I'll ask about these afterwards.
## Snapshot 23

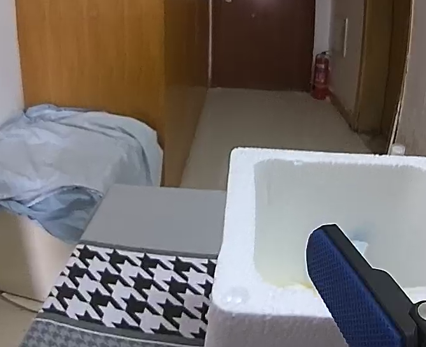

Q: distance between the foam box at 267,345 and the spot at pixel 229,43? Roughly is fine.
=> about 381 centimetres
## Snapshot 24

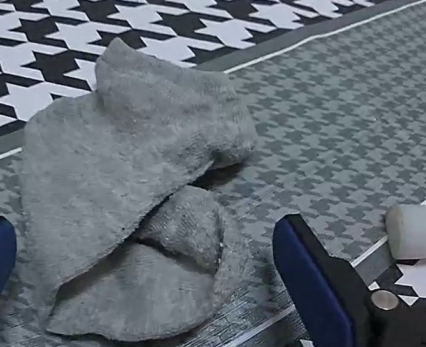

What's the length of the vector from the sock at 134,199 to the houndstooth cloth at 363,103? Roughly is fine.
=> about 12 centimetres
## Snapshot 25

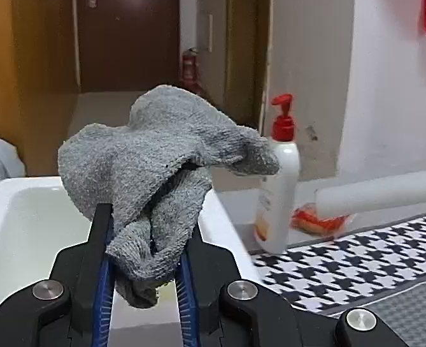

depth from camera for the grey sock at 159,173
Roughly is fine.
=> about 11 centimetres
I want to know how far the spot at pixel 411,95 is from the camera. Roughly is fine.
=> about 159 centimetres
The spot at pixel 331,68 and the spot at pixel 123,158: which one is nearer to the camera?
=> the spot at pixel 123,158
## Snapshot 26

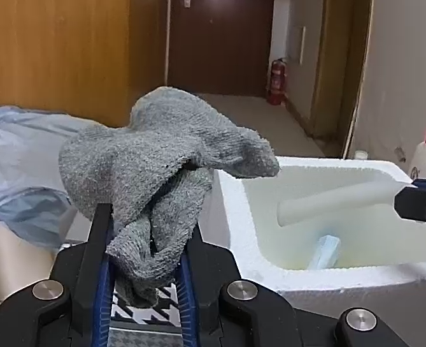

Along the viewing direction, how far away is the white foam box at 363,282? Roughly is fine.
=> about 20 centimetres
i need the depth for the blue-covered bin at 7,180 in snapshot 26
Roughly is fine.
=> about 103 centimetres
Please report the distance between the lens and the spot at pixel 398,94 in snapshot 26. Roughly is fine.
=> about 175 centimetres
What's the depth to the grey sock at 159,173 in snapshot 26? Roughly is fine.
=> about 11 centimetres
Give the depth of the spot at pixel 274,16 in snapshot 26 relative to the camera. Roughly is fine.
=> about 367 centimetres
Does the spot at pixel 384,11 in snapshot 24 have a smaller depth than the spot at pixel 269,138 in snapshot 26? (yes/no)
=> yes
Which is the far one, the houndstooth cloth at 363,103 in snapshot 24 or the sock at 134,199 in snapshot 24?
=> the houndstooth cloth
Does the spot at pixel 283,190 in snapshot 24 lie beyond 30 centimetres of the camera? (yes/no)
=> no
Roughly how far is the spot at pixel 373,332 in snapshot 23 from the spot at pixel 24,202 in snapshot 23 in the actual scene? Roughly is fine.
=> about 111 centimetres
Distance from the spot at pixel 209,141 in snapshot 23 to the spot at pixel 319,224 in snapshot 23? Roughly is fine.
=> about 237 centimetres
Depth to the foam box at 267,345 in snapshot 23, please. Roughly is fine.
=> about 16 centimetres
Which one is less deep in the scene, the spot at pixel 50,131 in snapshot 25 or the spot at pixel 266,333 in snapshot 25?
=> the spot at pixel 266,333 in snapshot 25
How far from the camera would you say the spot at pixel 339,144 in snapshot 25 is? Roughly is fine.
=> about 161 centimetres
